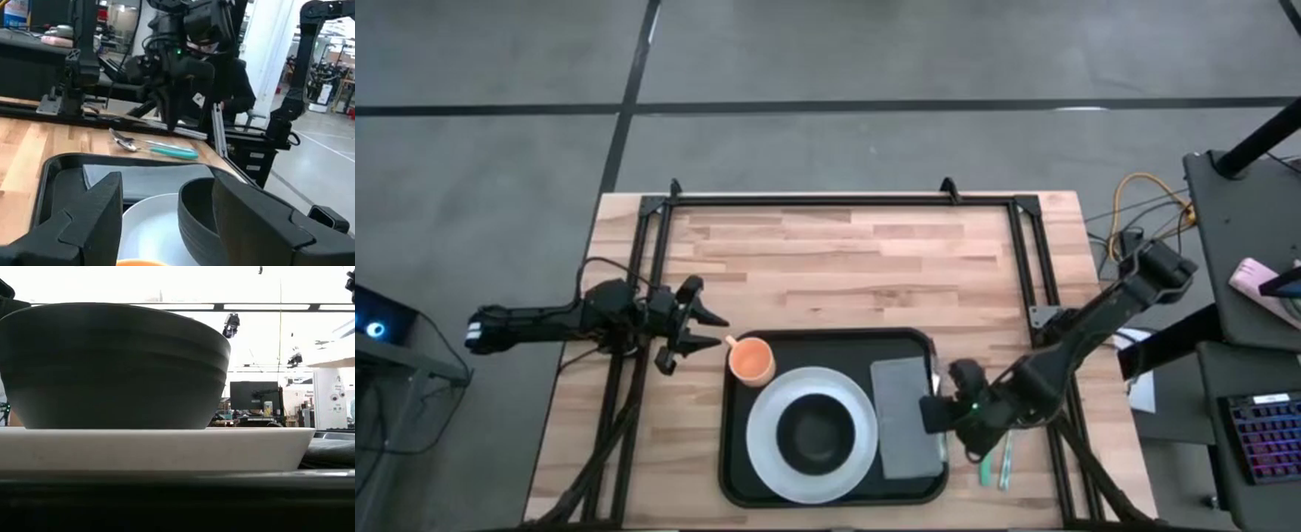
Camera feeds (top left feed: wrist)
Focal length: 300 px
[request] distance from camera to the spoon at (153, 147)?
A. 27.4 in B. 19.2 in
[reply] A
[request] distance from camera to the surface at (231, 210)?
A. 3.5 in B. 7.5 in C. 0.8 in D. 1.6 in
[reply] A
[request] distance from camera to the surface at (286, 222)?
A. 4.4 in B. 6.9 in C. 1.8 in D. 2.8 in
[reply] D
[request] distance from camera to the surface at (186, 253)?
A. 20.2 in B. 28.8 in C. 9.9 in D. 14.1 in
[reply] D
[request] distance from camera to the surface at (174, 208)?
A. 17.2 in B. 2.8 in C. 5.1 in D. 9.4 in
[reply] A
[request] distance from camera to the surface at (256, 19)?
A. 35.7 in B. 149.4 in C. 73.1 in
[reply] B
